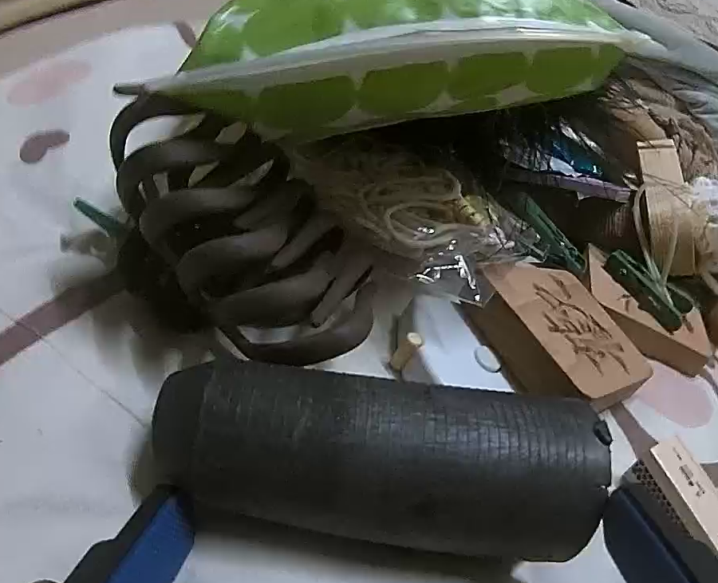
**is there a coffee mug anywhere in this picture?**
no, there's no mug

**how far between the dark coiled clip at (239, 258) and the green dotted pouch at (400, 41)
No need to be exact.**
around 0.07 m

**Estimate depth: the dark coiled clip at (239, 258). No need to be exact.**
around 0.12 m

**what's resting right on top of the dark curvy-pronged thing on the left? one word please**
pouch

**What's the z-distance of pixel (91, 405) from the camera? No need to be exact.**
around 0.11 m

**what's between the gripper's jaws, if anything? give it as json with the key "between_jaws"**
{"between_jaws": "black ridged cylinder"}

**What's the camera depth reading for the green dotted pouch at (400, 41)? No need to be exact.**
around 0.11 m

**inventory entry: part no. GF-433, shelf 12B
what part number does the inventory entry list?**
the part number is GF-433.

